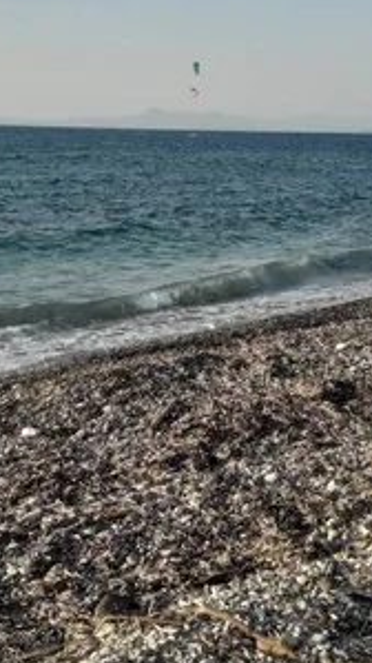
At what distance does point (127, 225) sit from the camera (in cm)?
3959

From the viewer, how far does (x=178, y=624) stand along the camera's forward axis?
723 centimetres

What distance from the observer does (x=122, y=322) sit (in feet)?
72.9

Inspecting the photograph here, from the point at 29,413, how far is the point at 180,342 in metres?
6.49

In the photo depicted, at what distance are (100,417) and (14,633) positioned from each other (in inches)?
216

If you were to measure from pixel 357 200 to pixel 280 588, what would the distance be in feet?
168

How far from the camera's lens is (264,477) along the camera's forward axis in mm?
10560

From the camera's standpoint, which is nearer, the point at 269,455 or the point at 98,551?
the point at 98,551

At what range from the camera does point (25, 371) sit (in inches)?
682

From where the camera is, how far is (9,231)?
3621 centimetres

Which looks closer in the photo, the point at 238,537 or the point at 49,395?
the point at 238,537

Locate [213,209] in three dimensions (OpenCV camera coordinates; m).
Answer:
(1.58, -6.93, 48.63)

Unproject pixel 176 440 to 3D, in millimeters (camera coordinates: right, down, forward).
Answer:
(-144, 1425, 11865)

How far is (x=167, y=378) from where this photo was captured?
14.8 metres

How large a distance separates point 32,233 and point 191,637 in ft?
98.7

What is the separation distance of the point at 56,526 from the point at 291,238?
29.5 m

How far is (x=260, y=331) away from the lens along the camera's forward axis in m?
20.2

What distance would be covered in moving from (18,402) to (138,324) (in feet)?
27.0

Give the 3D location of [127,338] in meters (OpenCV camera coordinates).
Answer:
(-1.39, 0.14, 20.51)

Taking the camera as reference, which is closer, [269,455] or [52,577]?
[52,577]

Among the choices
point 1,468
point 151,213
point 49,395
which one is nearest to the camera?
point 1,468

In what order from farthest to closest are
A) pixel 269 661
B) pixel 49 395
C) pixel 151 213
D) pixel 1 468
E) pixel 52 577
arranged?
pixel 151 213 > pixel 49 395 > pixel 1 468 > pixel 52 577 > pixel 269 661

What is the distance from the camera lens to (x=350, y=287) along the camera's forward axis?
90.9 ft
